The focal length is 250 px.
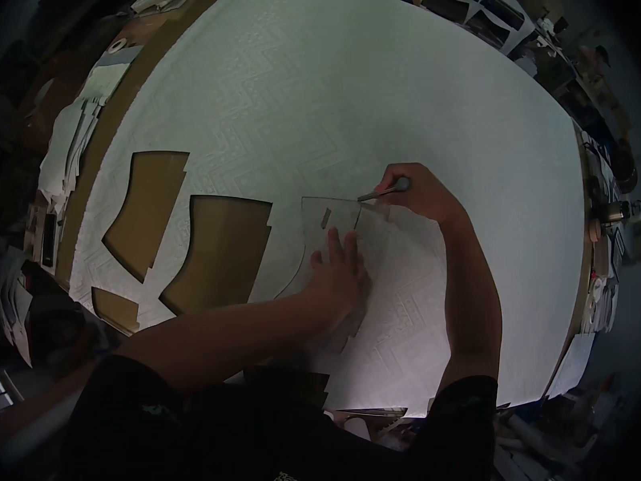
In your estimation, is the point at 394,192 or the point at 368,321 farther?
the point at 368,321

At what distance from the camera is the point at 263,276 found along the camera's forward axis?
41.3 cm

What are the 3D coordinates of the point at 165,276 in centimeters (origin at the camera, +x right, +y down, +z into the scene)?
(-29.5, 7.3, 40.2)

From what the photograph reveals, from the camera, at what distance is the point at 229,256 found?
1.358ft

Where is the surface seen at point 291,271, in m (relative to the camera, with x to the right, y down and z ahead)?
(-0.049, 0.052, 0.417)

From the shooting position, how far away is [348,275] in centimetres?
36.6

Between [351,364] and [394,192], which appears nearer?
[394,192]

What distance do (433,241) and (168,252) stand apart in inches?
20.08

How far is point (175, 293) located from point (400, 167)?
0.45 meters

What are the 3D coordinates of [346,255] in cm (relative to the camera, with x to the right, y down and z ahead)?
(4.3, 2.5, 40.1)

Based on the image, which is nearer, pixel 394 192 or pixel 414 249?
pixel 394 192

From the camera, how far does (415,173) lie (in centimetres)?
33.7

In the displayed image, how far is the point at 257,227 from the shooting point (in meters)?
0.42

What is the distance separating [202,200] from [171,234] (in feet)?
0.30

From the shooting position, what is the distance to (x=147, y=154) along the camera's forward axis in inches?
16.32

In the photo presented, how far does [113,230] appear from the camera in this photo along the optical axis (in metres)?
0.40

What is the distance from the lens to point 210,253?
1.352 ft

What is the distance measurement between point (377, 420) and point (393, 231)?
1.43 m

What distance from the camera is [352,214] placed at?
0.43 meters

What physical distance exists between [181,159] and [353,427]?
158.8 cm

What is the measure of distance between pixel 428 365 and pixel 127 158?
792mm
